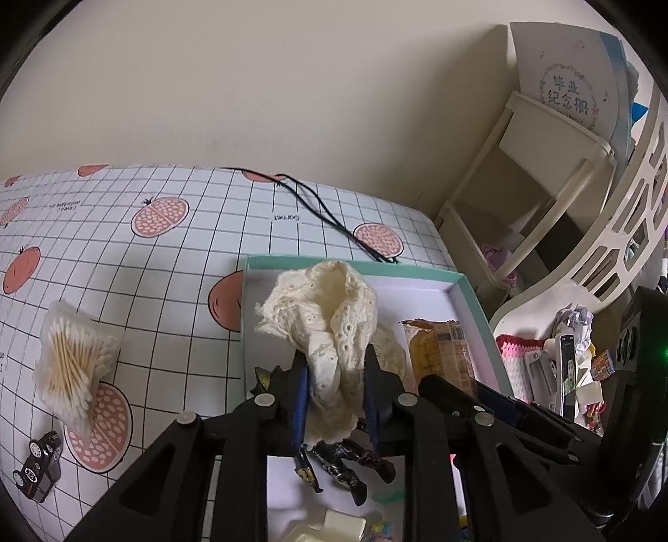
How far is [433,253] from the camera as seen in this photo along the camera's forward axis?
1.094ft

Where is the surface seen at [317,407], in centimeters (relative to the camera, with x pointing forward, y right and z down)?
(10.3, -0.7, 5.2)

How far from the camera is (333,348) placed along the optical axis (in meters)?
0.101

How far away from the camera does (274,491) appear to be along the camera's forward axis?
0.386ft

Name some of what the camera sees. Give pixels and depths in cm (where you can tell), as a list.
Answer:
- teal-rimmed white tray (412, 297): 25.4 cm
- black figurine (336, 467): 12.1 cm
- toy car (37, 471)
- cream lace cloth (330, 329)

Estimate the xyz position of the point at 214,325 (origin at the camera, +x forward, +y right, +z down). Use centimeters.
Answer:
(17.8, -8.9, 2.9)

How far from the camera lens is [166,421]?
123 millimetres

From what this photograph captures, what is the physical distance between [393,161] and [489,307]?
29.0 cm

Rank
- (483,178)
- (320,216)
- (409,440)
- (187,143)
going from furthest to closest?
(483,178)
(187,143)
(320,216)
(409,440)

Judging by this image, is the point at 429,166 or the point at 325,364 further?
the point at 429,166

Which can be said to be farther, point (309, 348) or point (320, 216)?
point (320, 216)

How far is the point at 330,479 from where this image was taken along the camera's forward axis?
13.2 cm

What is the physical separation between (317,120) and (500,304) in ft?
1.323

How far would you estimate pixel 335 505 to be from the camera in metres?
0.121

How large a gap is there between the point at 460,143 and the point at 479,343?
35.1cm

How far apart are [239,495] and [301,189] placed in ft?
1.089

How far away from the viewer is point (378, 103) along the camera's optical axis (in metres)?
0.313

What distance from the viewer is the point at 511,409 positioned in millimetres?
124
